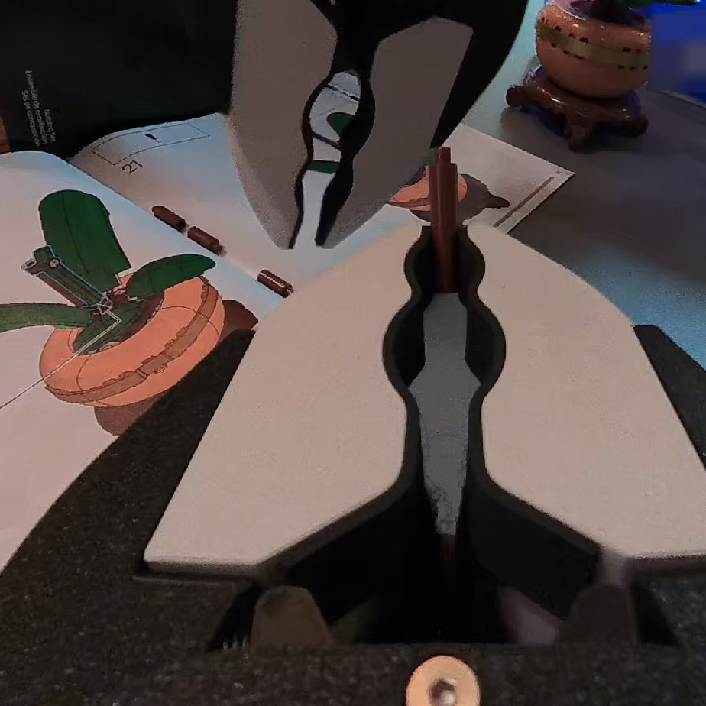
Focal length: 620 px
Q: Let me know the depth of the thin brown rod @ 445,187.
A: About 11.6cm.
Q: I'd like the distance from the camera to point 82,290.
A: About 23.8cm.
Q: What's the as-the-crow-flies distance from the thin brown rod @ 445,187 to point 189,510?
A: About 7.3cm.
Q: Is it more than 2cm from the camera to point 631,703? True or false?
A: True.
